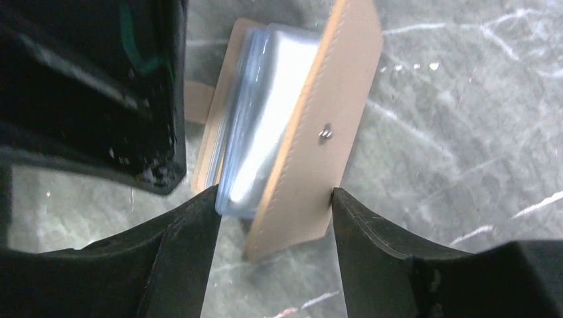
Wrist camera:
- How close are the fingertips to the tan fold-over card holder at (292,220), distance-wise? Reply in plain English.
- The Euclidean distance from the gripper fingertips to the tan fold-over card holder at (292,220) is 2.8 centimetres.
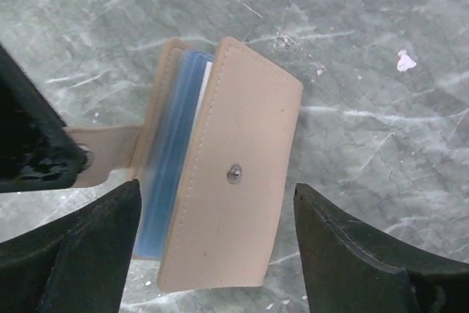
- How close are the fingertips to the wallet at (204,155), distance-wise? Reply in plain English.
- The Euclidean distance from the gripper fingertips to the wallet at (204,155) is 1.7 centimetres.
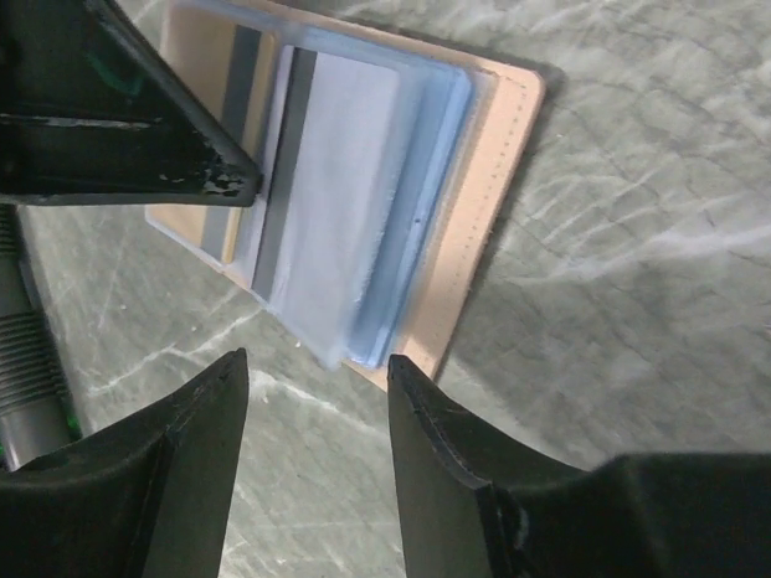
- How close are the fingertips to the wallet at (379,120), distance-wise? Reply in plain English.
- The Euclidean distance from the gripper fingertips to the wallet at (379,120) is 6.9 centimetres.
